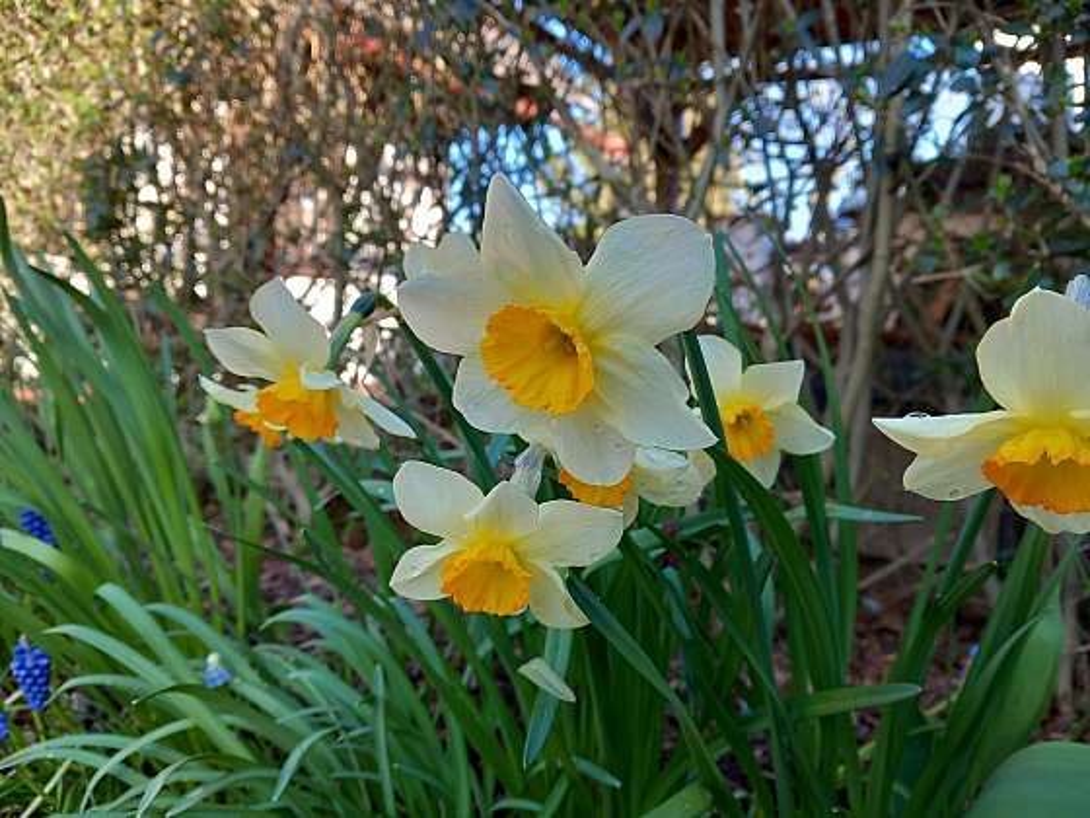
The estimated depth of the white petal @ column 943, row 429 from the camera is 0.447 m.
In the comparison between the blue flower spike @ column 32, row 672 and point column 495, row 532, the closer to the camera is point column 495, row 532.
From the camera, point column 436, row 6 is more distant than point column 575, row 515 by 0.610 m.
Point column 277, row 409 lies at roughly 0.571 m from the camera.
